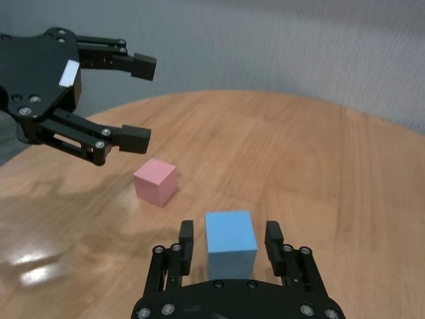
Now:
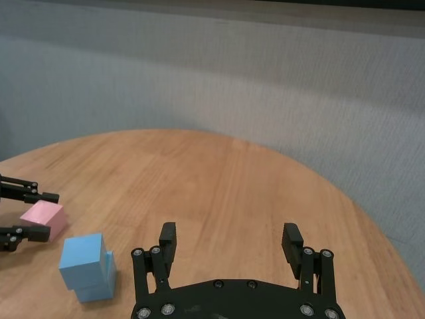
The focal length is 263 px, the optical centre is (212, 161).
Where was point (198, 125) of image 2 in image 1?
[301, 90]
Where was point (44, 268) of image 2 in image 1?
[160, 239]
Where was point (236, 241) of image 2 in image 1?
[386, 237]
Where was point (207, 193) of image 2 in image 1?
[332, 171]
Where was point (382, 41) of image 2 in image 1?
out of view
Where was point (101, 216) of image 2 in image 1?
[211, 185]
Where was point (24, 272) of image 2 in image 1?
[139, 240]
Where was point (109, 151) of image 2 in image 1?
[204, 111]
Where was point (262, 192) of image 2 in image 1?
[403, 177]
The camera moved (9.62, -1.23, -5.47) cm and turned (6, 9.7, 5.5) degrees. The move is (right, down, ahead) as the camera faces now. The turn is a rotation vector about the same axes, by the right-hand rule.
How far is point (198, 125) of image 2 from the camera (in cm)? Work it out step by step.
In image 1: (301, 90)
Lens distortion: small
Corrected for the turn = (301, 90) rotated by (-6, -9.7, -5.5) degrees = (247, 115)
Disparity in x = 247 - 198 = 49 px
Pixels from centre = 247 - 212 = 35 px
Depth = (focal length × move right - pixels from centre × move ahead) / disparity = (263 × 9.62 - 35 × (-5.47)) / 49 = (2530.06 - (-191.45)) / 49 = 2721.51 / 49 = 55.5 cm
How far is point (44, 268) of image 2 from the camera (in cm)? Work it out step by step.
In image 1: (160, 239)
Lens distortion: small
Corrected for the turn = (160, 239) rotated by (-6, -9.7, -5.5) degrees = (119, 282)
Disparity in x = 119 - 44 = 75 px
Pixels from centre = 119 - 212 = -93 px
Depth = (focal length × move right - pixels from centre × move ahead) / disparity = (263 × 9.62 - (-93) × (-5.47)) / 75 = (2530.06 - 508.71) / 75 = 2021.35 / 75 = 27.0 cm
